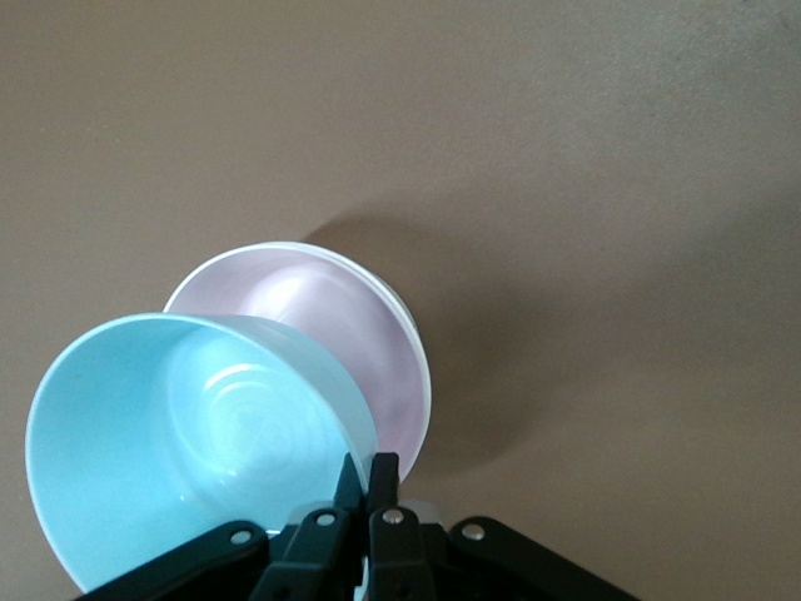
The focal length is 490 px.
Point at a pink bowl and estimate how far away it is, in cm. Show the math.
Position in the image: (351, 331)
Edges: (217, 256), (430, 406)
Size in the image = sqrt((430 - 217)^2 + (406 - 256)^2) = 261 px
Real size ≈ 11.8 cm
Depth = focal length * real size / size in the image = 490 * 11.8 / 261 = 22.2 cm
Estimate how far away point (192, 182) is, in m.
0.24
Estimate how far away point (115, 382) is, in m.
0.16
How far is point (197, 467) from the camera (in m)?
0.18
